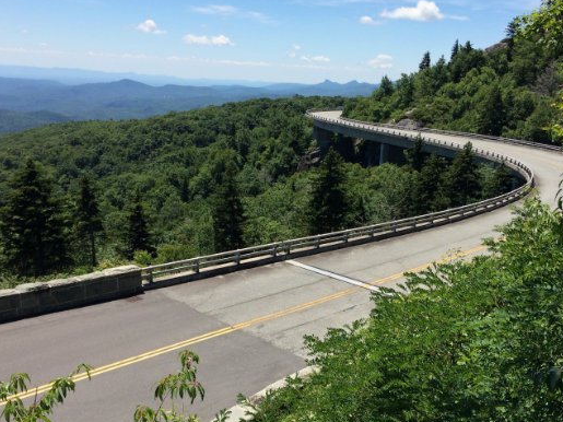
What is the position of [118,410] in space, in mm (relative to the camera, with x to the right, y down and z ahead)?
(-3172, 3901, 8938)

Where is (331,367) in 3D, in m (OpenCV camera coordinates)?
(0.75, 2.32, 6.60)

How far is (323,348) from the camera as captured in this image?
7342 millimetres

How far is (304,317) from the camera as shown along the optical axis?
13.5 meters

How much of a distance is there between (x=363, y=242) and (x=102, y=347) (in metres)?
13.5

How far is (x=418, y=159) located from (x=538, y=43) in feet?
212

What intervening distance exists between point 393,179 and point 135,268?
186 ft

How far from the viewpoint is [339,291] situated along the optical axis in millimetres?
15491

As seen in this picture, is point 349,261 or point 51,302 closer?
point 51,302

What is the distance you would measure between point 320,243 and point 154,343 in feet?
34.3

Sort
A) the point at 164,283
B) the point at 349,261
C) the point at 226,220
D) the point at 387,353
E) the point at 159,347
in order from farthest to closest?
the point at 226,220 > the point at 349,261 > the point at 164,283 > the point at 159,347 > the point at 387,353

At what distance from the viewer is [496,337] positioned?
4953 millimetres

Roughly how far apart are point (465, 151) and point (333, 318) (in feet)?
134

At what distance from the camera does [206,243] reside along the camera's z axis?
204 feet

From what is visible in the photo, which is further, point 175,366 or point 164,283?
point 164,283

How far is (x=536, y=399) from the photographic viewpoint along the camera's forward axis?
12.8 feet

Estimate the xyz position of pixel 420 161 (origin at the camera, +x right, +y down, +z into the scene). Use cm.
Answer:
(2151, -768, 6924)

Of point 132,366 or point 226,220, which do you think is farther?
point 226,220

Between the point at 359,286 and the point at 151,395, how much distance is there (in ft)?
28.4

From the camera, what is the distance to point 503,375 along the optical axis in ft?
14.1

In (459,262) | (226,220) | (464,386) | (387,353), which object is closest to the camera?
(464,386)

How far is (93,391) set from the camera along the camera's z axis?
373 inches

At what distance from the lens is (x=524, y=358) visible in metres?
4.03
